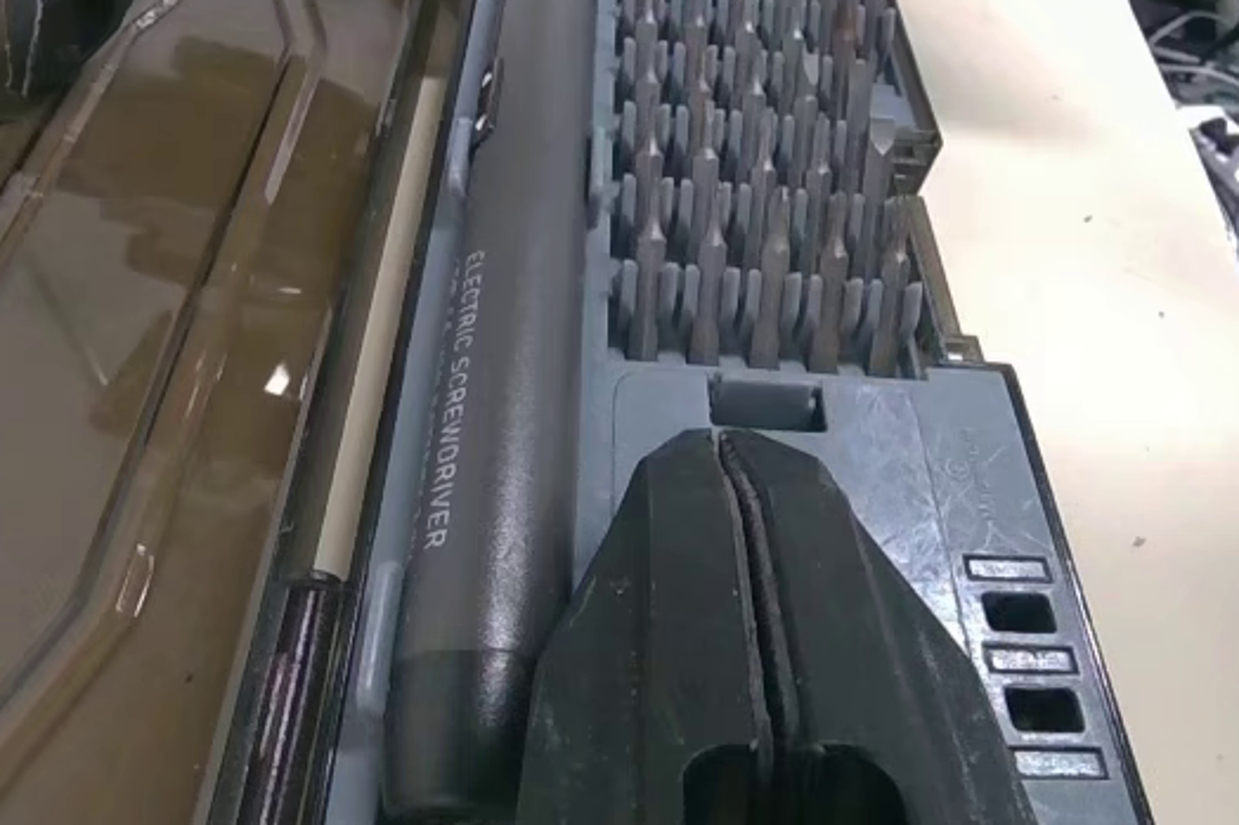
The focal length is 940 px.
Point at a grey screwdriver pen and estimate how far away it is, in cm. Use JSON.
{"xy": [490, 561], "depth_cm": 8.9}
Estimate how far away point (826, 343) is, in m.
0.121
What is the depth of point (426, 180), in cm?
13.9
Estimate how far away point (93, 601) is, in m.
0.103
